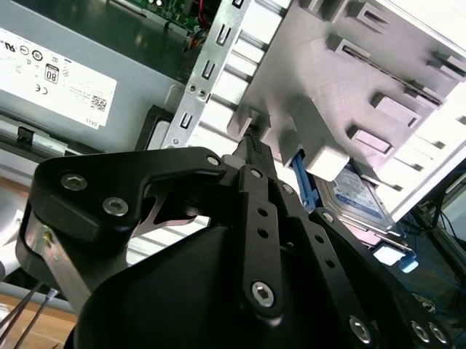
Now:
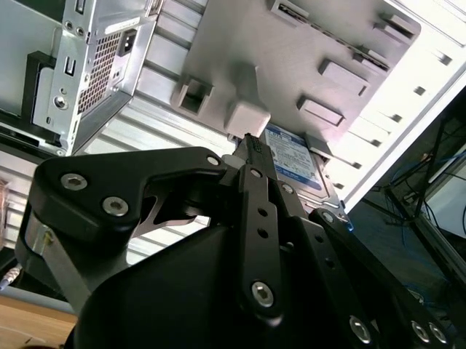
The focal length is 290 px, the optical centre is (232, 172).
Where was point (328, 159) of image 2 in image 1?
[376, 185]
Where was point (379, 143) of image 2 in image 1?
[421, 168]
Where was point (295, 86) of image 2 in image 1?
[348, 117]
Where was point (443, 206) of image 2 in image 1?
[459, 214]
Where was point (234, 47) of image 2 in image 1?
[293, 81]
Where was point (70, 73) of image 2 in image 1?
[185, 126]
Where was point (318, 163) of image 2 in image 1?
[371, 190]
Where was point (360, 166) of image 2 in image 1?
[400, 188]
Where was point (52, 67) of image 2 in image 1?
[169, 121]
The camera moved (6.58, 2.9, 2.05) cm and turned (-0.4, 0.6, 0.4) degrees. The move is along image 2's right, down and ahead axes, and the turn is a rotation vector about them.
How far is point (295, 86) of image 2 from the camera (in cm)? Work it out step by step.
Match in image 1: (348, 117)
Lens distortion: small
Without the rotation = (348, 117) rotated by (0.4, -0.6, -0.4) degrees = (344, 114)
Disparity in x = 344 - 295 = 49 px
Pixels from centre = 344 - 232 = 112 px
Depth = (focal length × move right - pixels from centre × move ahead) / disparity = (290 × 6.58 - 112 × 2.05) / 49 = (1908.2 - 229.6) / 49 = 1678.6 / 49 = 34.3 cm
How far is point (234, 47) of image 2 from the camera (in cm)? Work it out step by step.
Match in image 1: (293, 81)
Lens distortion: small
Without the rotation = (293, 81) rotated by (0.4, -0.6, -0.4) degrees = (289, 79)
Disparity in x = 289 - 234 = 55 px
Pixels from centre = 289 - 232 = 57 px
Depth = (focal length × move right - pixels from centre × move ahead) / disparity = (290 × 6.58 - 57 × 2.05) / 55 = (1908.2 - 116.85) / 55 = 1791.35 / 55 = 32.6 cm
